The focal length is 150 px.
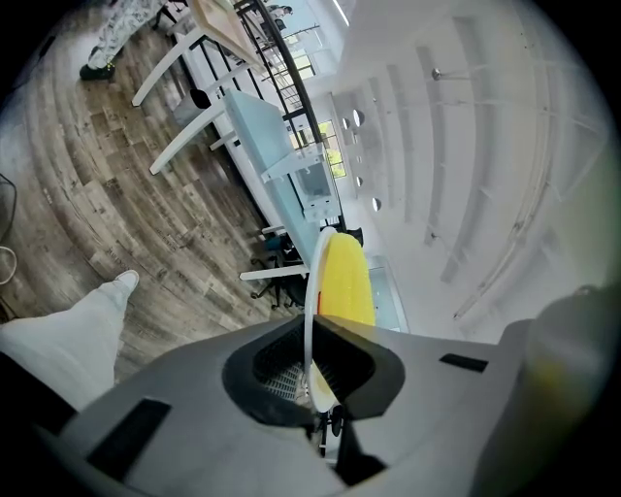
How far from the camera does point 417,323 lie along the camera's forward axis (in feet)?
11.530

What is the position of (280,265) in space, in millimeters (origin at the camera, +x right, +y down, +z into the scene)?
(-360, 256, 1898)

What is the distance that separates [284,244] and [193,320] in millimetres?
1246

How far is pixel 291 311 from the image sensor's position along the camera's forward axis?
2.100 metres

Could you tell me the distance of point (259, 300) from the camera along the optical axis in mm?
1499

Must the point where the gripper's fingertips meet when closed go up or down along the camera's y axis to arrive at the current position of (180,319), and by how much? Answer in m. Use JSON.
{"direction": "down", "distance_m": 0.414}

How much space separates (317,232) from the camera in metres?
1.353

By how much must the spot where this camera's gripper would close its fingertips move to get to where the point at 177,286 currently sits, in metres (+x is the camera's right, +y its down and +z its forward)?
(-0.839, 0.206, 0.619)

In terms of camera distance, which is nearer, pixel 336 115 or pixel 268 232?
pixel 268 232

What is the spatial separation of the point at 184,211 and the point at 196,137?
73.3 cm

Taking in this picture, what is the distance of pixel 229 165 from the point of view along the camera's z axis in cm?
136.2

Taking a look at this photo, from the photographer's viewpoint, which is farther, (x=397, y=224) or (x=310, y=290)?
(x=397, y=224)

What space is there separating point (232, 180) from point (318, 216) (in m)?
1.099

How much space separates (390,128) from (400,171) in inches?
60.53

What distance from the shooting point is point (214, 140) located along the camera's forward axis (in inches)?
45.56

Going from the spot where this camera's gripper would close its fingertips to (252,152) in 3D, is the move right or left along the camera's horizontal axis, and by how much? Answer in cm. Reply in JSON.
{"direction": "left", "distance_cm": 24.6}

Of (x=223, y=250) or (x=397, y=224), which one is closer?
(x=223, y=250)

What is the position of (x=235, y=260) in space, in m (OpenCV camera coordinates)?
(-0.681, 0.137, 1.285)

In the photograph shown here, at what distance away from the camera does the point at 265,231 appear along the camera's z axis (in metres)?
1.777

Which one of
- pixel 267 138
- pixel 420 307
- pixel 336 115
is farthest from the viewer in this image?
pixel 336 115

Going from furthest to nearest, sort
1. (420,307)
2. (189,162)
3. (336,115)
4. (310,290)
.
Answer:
1. (336,115)
2. (420,307)
3. (189,162)
4. (310,290)

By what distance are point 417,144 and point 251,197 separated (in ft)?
15.038

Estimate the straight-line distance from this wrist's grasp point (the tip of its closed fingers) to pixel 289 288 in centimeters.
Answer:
122.4

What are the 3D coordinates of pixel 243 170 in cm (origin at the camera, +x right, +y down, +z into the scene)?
(-73.2, -85.3, 146.6)

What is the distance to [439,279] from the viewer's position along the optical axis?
3.555m

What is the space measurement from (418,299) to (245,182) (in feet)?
17.905

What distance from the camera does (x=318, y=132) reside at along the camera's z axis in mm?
1200
